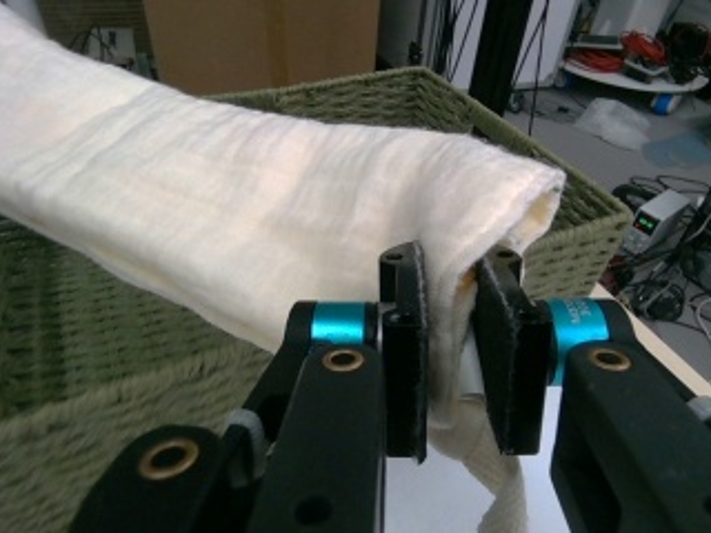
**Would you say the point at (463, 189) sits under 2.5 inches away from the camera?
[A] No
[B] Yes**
[A] No

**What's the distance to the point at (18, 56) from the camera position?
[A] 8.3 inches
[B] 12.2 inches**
[A] 8.3 inches

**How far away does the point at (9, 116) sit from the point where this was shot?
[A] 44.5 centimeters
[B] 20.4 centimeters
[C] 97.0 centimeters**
[B] 20.4 centimeters

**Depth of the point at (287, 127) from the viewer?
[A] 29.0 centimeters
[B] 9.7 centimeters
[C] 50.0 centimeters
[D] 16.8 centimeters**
[D] 16.8 centimeters

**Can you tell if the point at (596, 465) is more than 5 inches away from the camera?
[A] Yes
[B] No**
[B] No

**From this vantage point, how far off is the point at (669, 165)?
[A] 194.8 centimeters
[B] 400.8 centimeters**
[A] 194.8 centimeters

